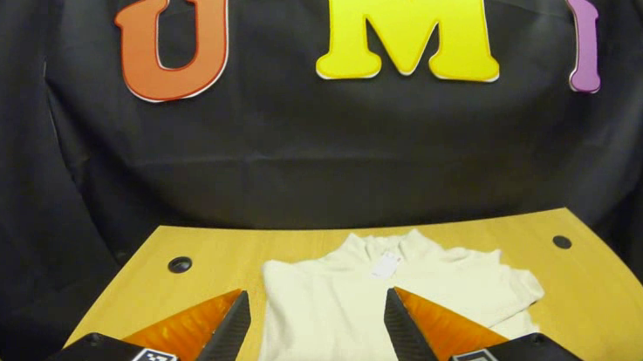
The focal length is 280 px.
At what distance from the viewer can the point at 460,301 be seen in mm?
336

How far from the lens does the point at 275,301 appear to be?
0.36 meters

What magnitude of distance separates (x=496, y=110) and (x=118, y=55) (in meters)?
0.82

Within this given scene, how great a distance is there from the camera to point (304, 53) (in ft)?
1.41

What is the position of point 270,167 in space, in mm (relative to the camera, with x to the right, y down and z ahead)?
(-97, -27, 520)

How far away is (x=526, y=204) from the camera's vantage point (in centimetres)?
51.5

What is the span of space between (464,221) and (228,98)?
0.55m

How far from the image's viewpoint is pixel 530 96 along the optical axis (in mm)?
419

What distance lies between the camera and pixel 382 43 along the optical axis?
40.7 centimetres

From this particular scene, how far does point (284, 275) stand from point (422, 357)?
1.205 ft

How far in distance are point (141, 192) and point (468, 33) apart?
812 millimetres

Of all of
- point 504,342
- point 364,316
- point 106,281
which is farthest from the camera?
point 106,281

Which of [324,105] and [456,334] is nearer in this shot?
[456,334]

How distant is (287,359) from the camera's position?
0.26 metres

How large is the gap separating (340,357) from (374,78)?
1.528 feet

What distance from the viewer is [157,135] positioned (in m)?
0.52

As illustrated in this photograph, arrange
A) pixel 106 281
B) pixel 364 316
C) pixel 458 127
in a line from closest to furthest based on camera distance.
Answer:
1. pixel 364 316
2. pixel 458 127
3. pixel 106 281

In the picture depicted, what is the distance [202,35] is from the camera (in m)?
0.43

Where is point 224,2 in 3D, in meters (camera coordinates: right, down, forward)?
(-0.184, -0.381, 0.401)

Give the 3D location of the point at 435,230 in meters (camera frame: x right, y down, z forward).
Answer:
(0.227, 0.113, 0.513)

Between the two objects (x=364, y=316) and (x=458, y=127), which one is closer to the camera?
(x=364, y=316)

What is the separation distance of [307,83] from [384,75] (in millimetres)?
131

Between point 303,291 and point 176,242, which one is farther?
point 176,242
